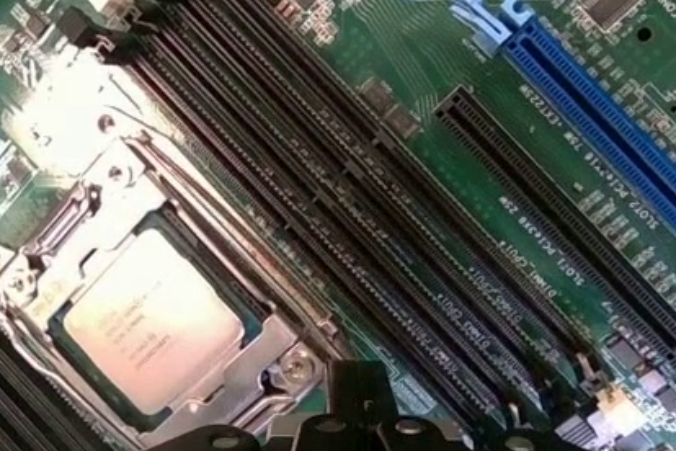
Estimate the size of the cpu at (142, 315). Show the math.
Physical size ≈ 3.8 cm
Edges: (103, 275), (203, 376)
Size in pixels = sqrt((203 - 103)^2 + (376 - 275)^2) = 142 px
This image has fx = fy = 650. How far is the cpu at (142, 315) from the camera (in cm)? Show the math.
Distance = focal length * physical size / size in pixels = 650 * 3.8 / 142 = 17.4 cm
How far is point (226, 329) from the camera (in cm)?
16.8
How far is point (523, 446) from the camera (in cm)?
10.2
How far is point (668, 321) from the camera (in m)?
0.14
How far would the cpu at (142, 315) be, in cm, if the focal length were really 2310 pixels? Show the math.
Distance = focal length * physical size / size in pixels = 2310 * 3.8 / 142 = 61.8 cm
